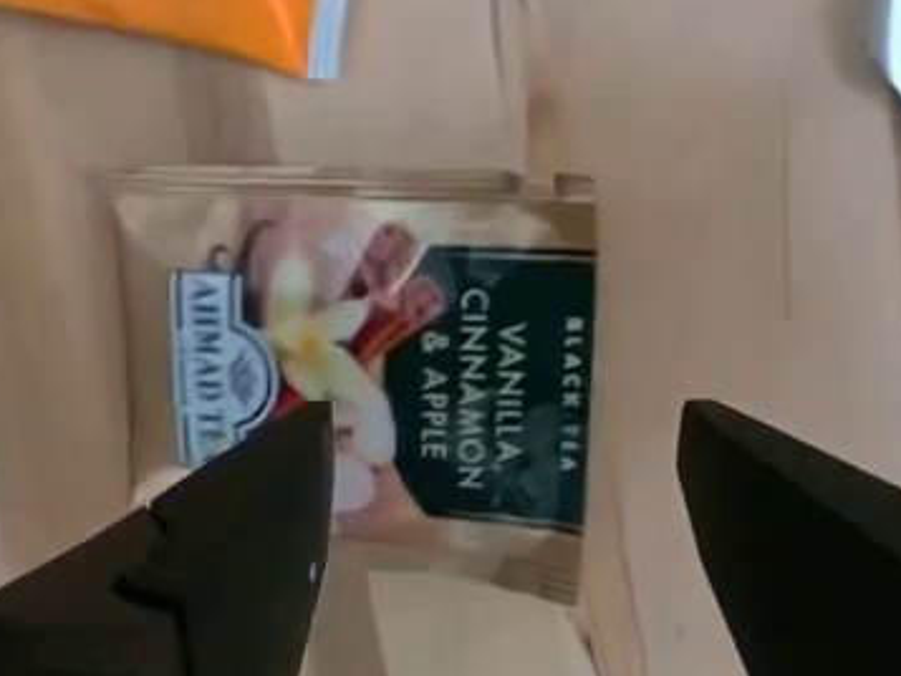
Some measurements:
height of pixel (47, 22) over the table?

It's 0 cm up.

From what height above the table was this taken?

The camera is at 12 cm.

